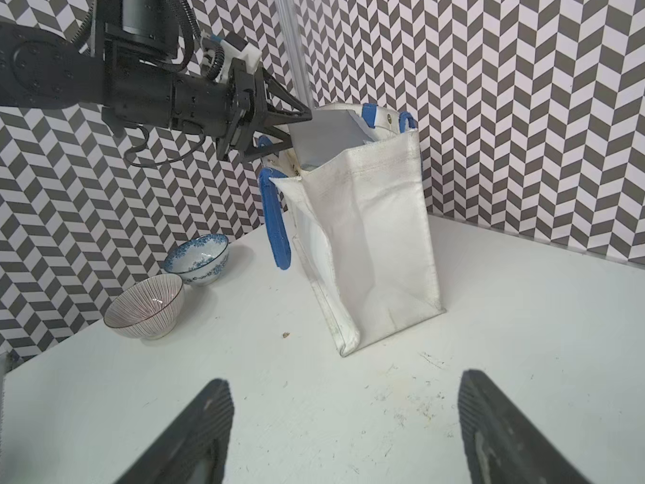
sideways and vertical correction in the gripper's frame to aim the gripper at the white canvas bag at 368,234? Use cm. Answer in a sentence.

Aligning the claw with the white canvas bag at 368,234 in gripper coordinates takes 5 centimetres to the right and 10 centimetres down.

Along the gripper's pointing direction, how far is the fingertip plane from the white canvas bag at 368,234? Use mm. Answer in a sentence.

Along the gripper's pointing direction, the white canvas bag at 368,234 lies ahead of the fingertips by 251 millimetres.

